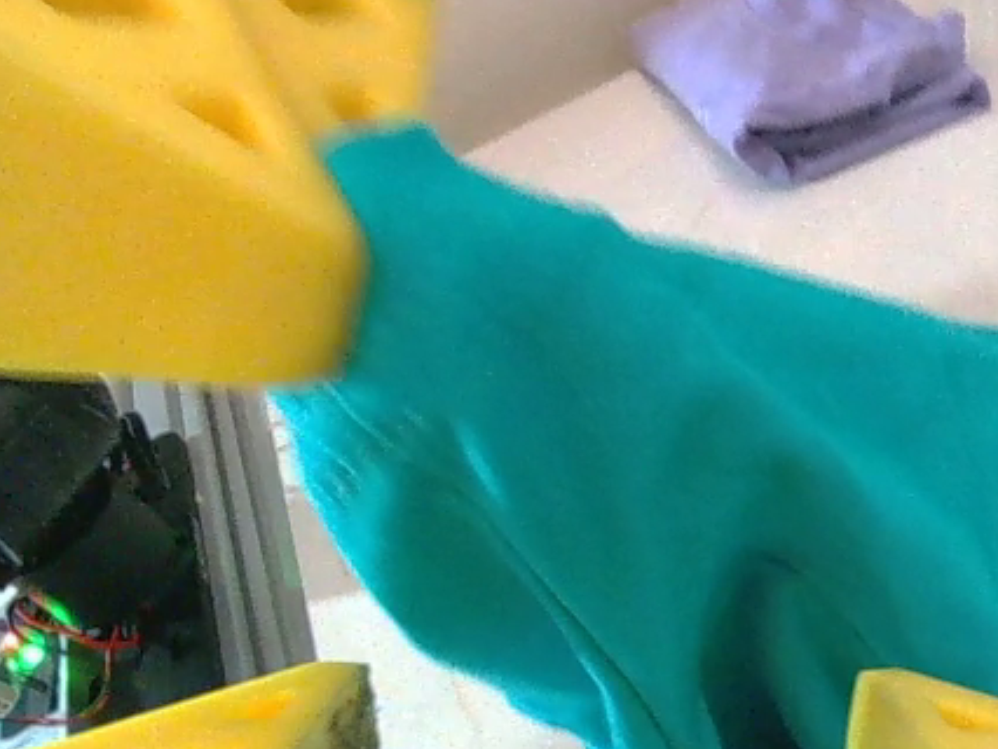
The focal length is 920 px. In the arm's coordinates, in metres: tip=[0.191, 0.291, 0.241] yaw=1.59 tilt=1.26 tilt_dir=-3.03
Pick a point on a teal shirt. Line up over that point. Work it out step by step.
Teal shirt: at (659, 488)
Where the gripper would land: (613, 710)
Gap right in the picture ≈ 0.010 m
Gap up in the picture ≈ 0.012 m
Picture right, in the arm's axes = (cos(yaw), sin(yaw)) = (cos(1.59), sin(1.59)) = (-0.019, 1.000)
Picture up, in the arm's axes = (-sin(yaw), cos(yaw)) = (-1.000, -0.019)
Move = gap right × picture right + gap up × picture up = 0.010 × (-0.019, 1.000) + 0.012 × (-1.000, -0.019) = (-0.012, 0.010) m
New position = tip + move = (0.191, 0.291) + (-0.012, 0.010) = (0.179, 0.301) m
Length of the move = √((-0.012)² + 0.010²) = 0.016 m
Already lined up (within 0.02 m)? 0.016 < 0.02, so yes
